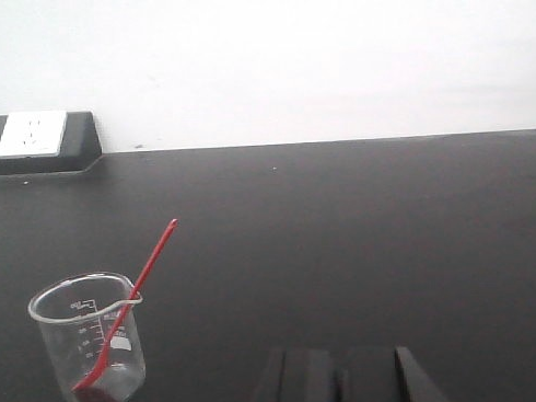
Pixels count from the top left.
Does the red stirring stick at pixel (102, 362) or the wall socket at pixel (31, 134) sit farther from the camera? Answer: The more distant is the wall socket.
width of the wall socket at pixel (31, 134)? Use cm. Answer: About 8.6 cm, judging by the image.
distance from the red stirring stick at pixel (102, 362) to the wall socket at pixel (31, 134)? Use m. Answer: 0.613 m
